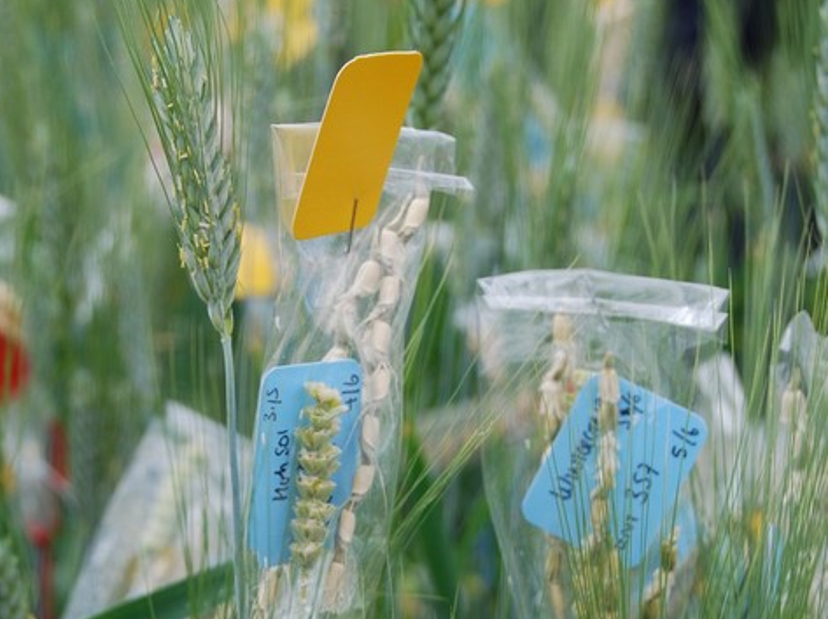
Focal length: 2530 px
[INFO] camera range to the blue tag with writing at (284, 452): 0.758 m.
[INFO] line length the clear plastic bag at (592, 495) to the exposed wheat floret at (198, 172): 0.163 m.
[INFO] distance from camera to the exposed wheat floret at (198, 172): 0.736 m.
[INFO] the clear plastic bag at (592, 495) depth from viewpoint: 0.791 m.
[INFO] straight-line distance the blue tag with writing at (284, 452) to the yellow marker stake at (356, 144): 0.095 m.
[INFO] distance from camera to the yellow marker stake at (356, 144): 0.761 m.
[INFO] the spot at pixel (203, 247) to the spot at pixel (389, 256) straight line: 0.070 m.
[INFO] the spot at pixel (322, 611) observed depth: 0.762 m.
